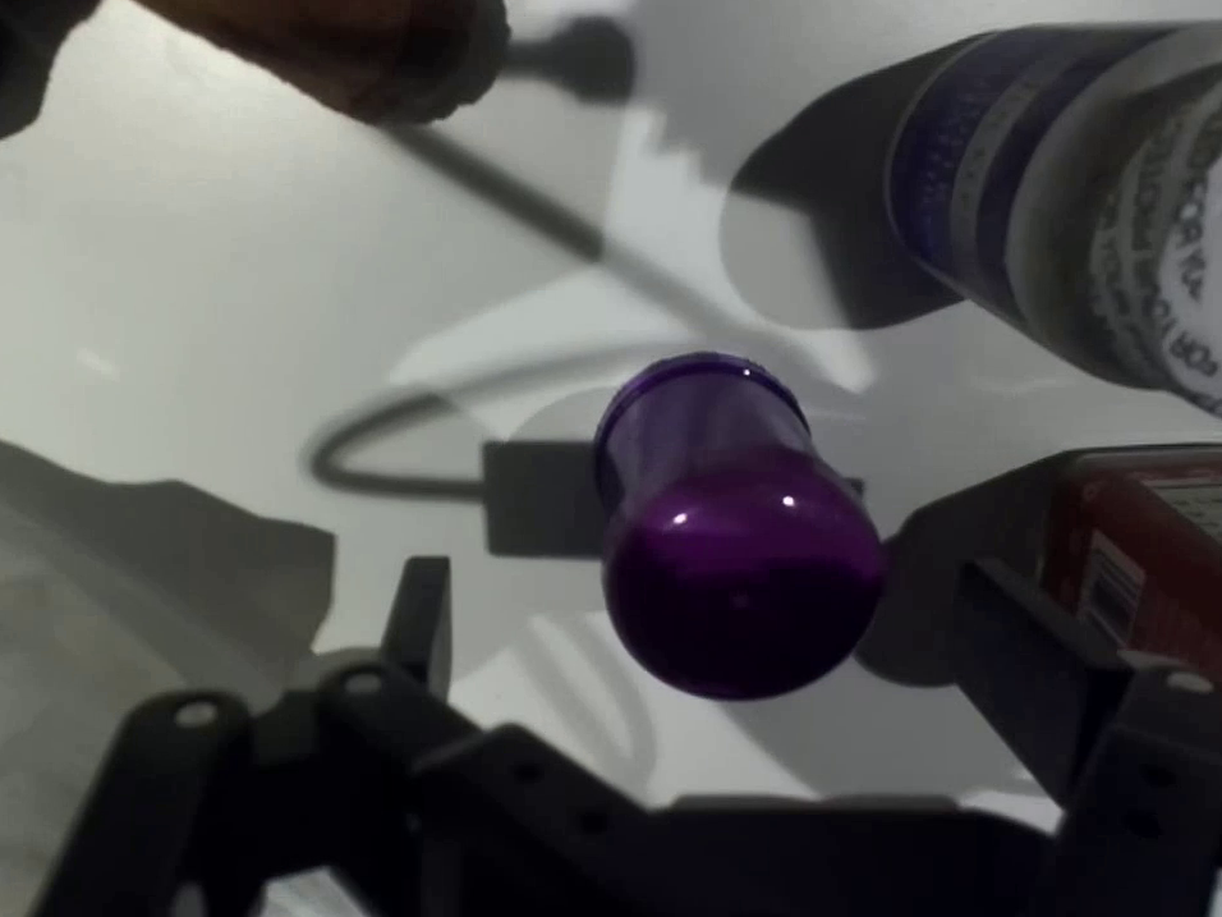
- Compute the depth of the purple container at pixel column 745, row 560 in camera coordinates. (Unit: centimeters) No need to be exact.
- ~13 cm
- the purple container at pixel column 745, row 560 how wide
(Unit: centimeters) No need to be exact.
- ~4 cm
